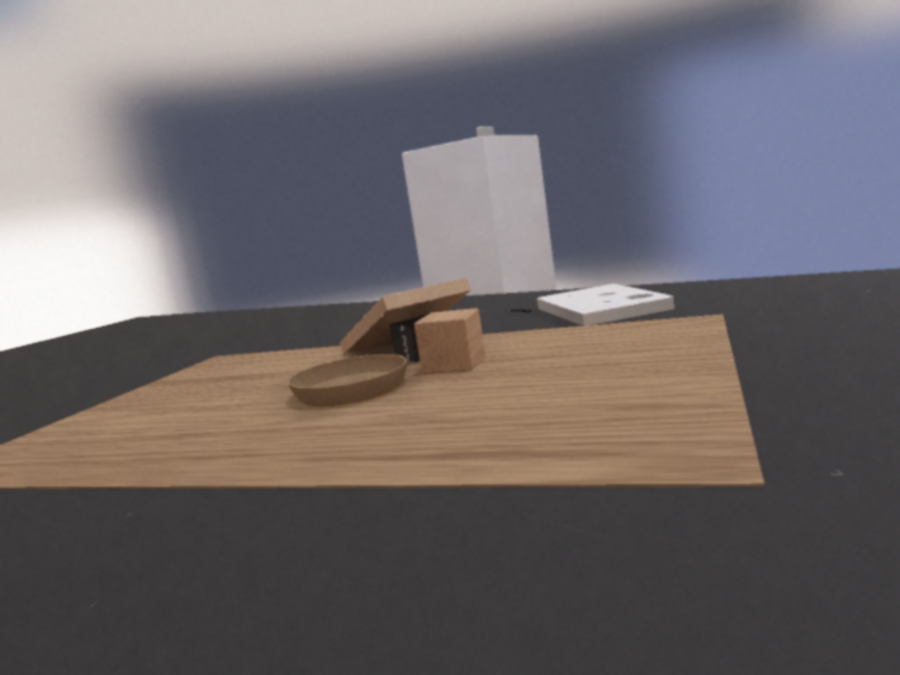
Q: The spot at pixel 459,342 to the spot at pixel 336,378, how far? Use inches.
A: 4
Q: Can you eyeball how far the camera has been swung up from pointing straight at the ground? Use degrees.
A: 79
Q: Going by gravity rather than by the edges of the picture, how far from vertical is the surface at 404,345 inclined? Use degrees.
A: 0
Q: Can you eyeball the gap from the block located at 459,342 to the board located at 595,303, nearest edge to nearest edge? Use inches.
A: 5
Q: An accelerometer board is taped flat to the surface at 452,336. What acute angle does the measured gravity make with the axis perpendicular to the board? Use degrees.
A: 90
